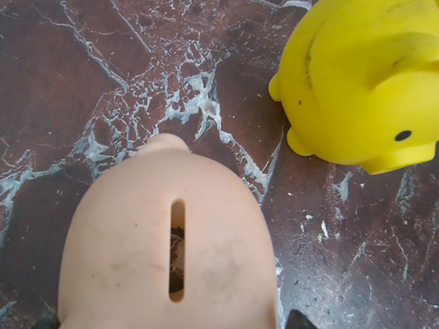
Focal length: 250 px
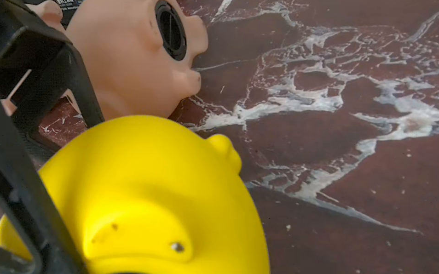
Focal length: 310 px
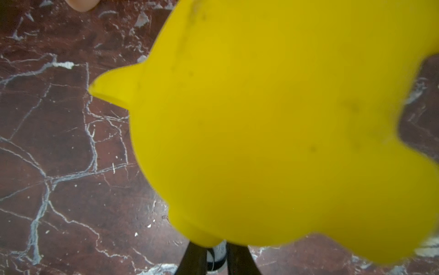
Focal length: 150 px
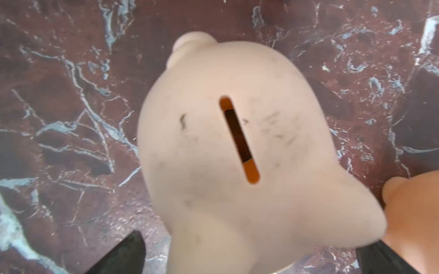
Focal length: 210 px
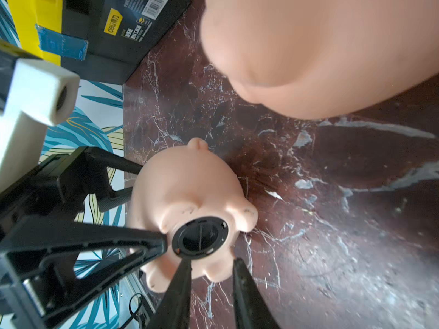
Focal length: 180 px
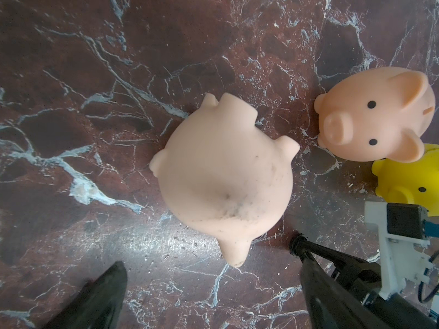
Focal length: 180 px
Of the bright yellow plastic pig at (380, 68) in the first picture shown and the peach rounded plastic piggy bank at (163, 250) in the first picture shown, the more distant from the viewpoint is the bright yellow plastic pig.
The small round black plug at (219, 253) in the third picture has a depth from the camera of 14cm.
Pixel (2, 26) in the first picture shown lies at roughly 20cm from the camera.
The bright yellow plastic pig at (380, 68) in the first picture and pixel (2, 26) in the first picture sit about 28cm from each other.
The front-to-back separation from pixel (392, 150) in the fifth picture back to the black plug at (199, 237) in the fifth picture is 3cm.
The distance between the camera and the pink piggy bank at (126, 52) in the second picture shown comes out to 20cm.
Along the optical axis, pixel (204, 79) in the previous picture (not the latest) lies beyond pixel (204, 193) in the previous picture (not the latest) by 10cm.
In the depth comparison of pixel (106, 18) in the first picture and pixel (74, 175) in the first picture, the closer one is pixel (74, 175) in the first picture.
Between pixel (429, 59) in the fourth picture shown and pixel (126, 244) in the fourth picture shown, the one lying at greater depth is pixel (429, 59) in the fourth picture shown.
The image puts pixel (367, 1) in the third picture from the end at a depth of 16cm.
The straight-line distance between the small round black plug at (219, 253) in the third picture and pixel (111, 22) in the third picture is 21cm.
